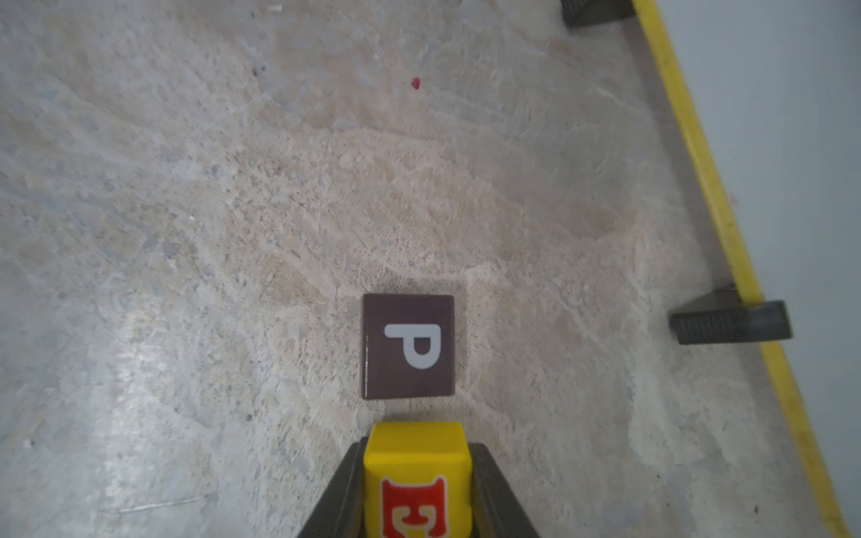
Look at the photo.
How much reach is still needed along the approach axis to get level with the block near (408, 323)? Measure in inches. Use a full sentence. To be level with the block near (408, 323), the gripper must still advance 0.8 inches.
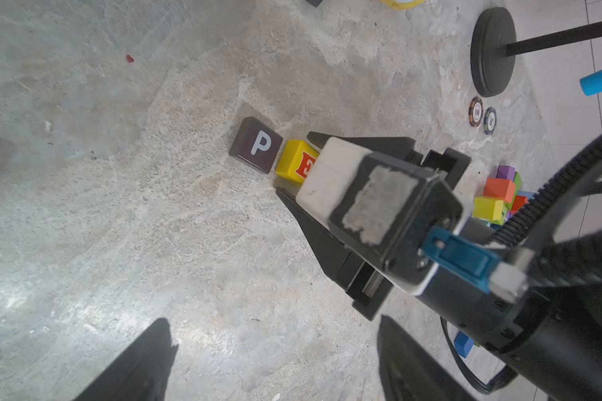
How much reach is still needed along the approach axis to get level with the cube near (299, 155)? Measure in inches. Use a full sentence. To be level with the cube near (299, 155), the gripper must still advance 5.0 inches.
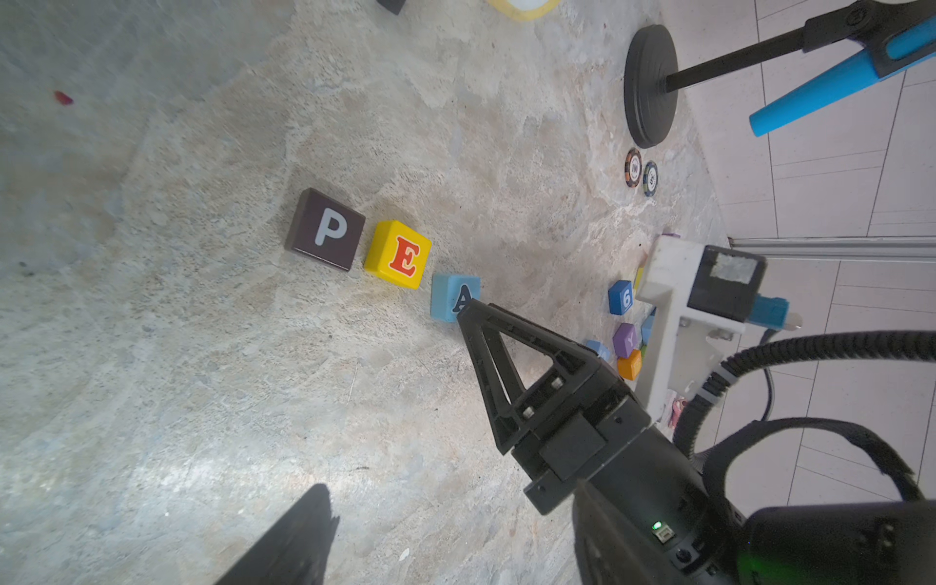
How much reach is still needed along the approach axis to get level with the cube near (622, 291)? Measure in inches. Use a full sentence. To be level with the cube near (622, 291), the gripper must still advance 11.2 inches.
